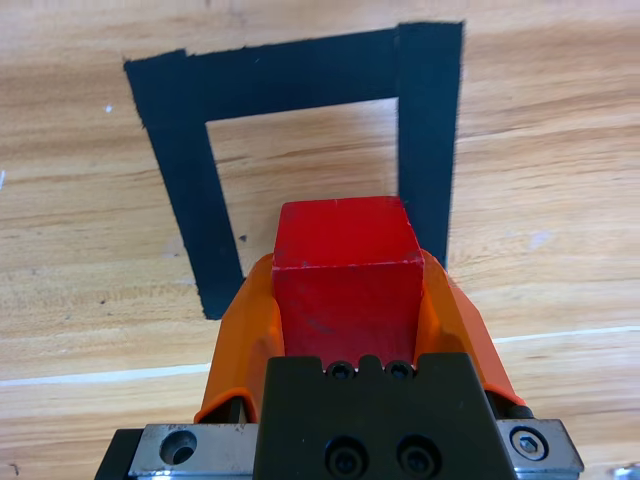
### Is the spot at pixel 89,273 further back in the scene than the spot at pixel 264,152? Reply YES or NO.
YES

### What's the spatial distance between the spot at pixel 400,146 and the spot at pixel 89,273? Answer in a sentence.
In the real scene, the spot at pixel 400,146 and the spot at pixel 89,273 are separated by 13.0 centimeters, point to point.

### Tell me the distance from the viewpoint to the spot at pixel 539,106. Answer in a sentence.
The camera's distance to the spot at pixel 539,106 comes out to 12.7 centimeters.

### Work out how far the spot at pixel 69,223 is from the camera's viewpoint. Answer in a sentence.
The spot at pixel 69,223 sits 14.6 centimeters from the camera.

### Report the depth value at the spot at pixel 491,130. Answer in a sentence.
The spot at pixel 491,130 has a depth from the camera of 13.1 centimeters.

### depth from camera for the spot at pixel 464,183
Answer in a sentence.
The camera sees the spot at pixel 464,183 at a depth of 14.0 centimeters.

